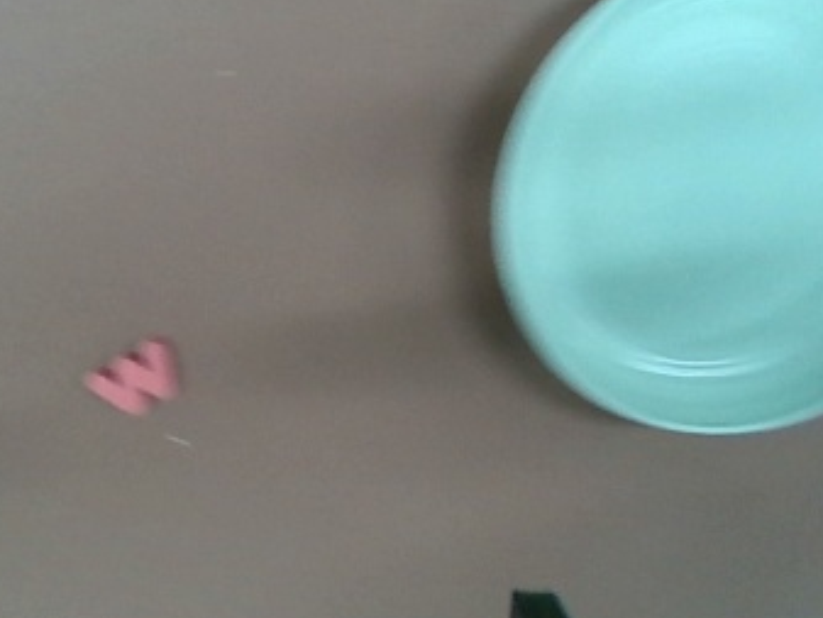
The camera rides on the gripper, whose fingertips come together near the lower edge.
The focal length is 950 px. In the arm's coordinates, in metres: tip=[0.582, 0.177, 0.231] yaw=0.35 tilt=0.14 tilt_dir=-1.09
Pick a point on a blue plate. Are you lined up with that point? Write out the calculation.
Blue plate: pixel (753, 172)
Going straight down, the gripper lands at: (259, 270)
Offset right in the picture: about 0.203 m
Offset up in the picture: about 0.039 m
Picture right, in the arm's axes = (cos(yaw), sin(yaw)) = (cos(0.35), sin(0.35)) = (0.939, 0.343)
Picture up, in the arm's axes = (-sin(yaw), cos(yaw)) = (-0.343, 0.939)
Move = offset right * picture right + offset up * picture up = 0.203 * (0.939, 0.343) + 0.039 * (-0.343, 0.939) = (0.177, 0.106) m
Goal = tip + move = (0.582, 0.177) + (0.177, 0.106) = (0.759, 0.283) m
Distance to move = sqrt(0.177^2 + 0.106^2) = 0.206 m
Lined up (within 0.02 m)? 0.206 >= 0.02, so no
